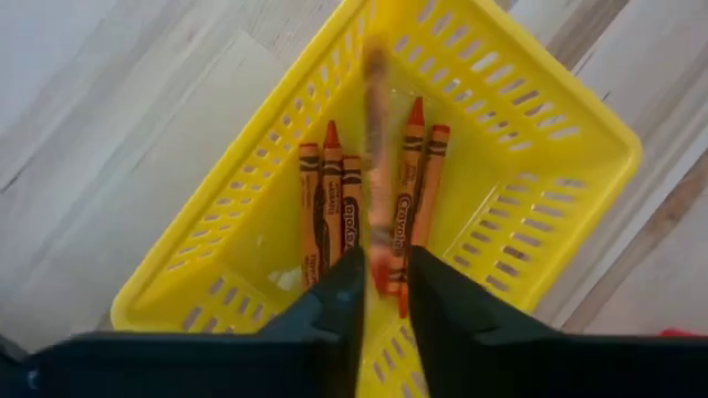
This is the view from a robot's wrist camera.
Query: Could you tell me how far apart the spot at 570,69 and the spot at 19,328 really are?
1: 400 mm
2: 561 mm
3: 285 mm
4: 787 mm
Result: 3: 285 mm
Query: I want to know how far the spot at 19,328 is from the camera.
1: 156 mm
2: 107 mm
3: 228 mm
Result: 1: 156 mm
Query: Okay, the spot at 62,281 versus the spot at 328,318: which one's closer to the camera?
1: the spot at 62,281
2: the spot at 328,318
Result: 2: the spot at 328,318
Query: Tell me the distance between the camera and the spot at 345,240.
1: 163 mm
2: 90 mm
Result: 1: 163 mm
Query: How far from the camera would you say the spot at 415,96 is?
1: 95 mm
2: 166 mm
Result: 2: 166 mm
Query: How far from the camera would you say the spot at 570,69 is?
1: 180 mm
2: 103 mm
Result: 1: 180 mm
